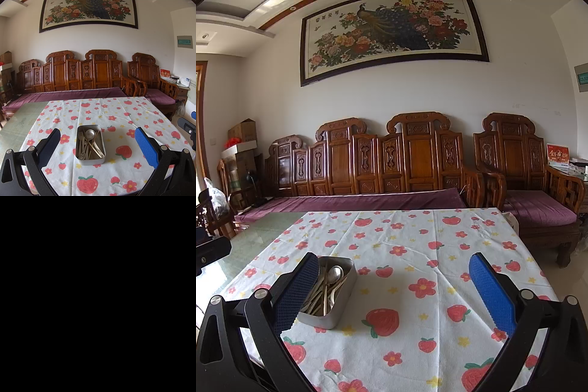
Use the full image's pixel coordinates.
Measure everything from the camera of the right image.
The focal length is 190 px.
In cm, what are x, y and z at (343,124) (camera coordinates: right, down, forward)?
(-44.1, -63.9, 155.2)

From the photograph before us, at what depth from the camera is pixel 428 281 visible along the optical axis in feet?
1.452

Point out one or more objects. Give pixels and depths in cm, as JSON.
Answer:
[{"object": "tin", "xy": [328, 297], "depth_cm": 39.7}]

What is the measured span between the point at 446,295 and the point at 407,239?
0.932ft

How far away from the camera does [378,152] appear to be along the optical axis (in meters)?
1.536

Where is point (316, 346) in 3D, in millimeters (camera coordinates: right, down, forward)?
(-161, 312, 267)

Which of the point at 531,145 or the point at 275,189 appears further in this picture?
the point at 275,189

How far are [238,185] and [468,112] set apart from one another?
2405mm

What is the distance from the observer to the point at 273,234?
0.759 m

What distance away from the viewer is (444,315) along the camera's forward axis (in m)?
0.335

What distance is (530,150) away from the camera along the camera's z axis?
4.057ft

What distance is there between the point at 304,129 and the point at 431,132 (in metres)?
1.246

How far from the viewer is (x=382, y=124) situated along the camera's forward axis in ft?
5.017

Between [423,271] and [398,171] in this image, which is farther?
[398,171]

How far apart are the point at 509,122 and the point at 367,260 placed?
1526 millimetres

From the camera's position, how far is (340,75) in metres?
1.441

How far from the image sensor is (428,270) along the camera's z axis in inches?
19.17

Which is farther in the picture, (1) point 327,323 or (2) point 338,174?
(2) point 338,174
